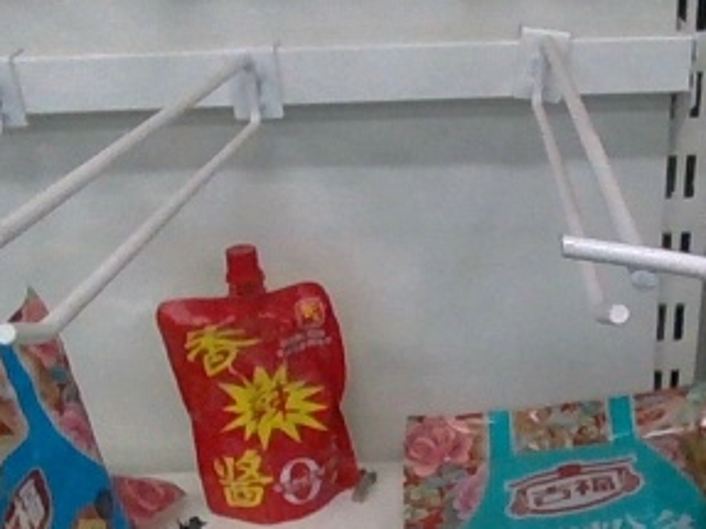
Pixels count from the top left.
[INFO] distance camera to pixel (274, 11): 52.8 cm
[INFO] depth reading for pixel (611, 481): 53.6 cm
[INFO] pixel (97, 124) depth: 57.1 cm
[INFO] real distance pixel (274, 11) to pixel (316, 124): 6.4 cm
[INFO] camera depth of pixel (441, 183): 56.9 cm
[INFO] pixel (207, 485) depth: 61.1 cm
